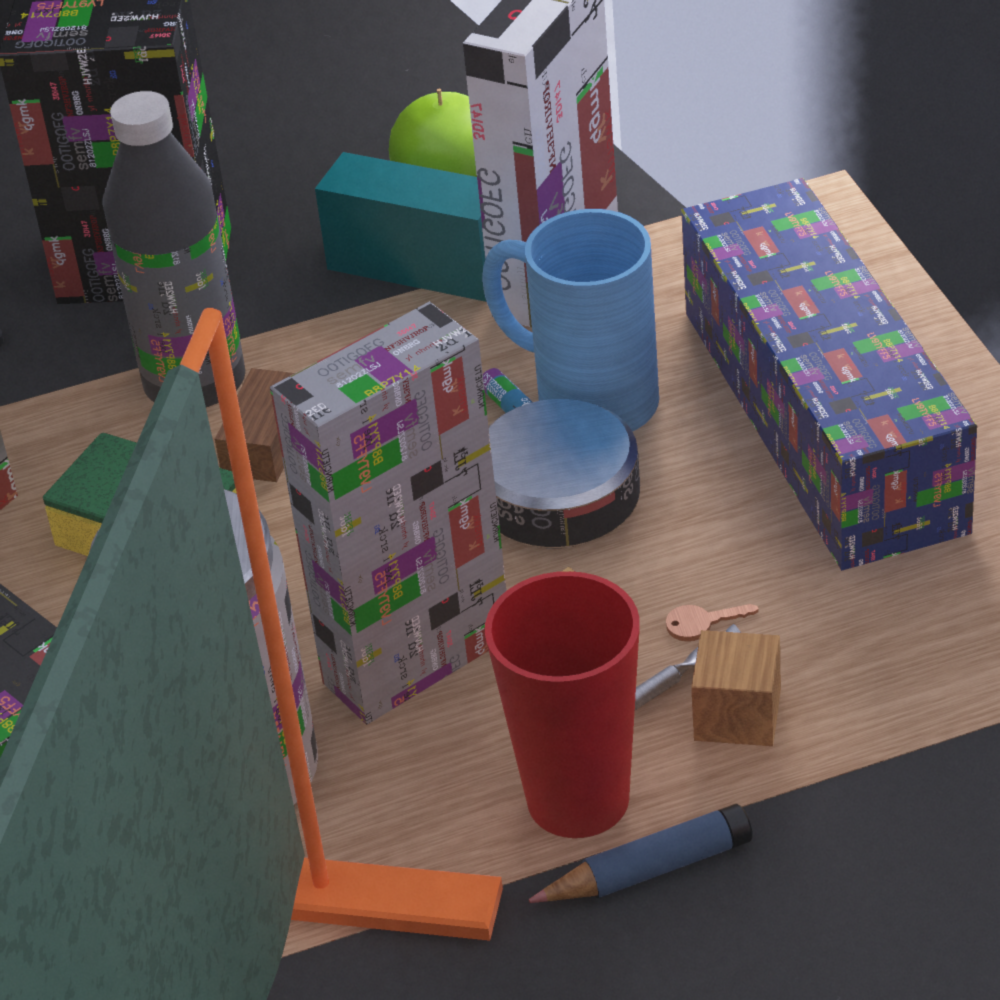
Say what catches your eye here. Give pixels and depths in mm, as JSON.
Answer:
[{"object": "box", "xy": [539, 122], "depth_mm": 1453}, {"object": "bottle", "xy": [165, 244], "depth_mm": 1438}]

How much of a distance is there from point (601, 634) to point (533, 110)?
0.333 m

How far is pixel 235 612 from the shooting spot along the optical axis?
105.2 centimetres

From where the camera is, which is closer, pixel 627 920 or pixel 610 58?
pixel 627 920

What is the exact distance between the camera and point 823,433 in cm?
134.7

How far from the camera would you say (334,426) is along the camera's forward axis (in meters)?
1.206

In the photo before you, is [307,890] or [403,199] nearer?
[307,890]

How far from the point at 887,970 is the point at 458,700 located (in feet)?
0.845

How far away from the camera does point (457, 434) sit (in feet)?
4.133

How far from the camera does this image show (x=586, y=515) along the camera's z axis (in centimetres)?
139.1

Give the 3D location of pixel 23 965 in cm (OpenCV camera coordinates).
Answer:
(-14.8, 14.5, 85.8)

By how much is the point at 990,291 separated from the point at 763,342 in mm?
389

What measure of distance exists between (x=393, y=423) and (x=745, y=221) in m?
0.327

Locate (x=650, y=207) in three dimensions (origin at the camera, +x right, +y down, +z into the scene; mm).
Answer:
(88, -172, 1618)

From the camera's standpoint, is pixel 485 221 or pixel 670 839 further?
pixel 485 221

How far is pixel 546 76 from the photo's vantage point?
4.743 feet

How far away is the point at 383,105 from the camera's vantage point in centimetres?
171.9

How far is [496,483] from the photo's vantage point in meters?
1.397
